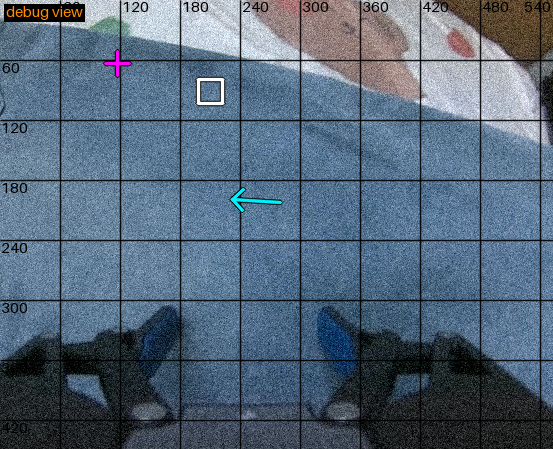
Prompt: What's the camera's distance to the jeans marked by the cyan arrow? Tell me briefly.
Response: Somewhere near 181 millimetres.

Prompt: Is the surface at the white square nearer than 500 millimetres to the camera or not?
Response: yep

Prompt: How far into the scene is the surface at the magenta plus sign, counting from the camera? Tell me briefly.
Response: 189 millimetres from the camera.

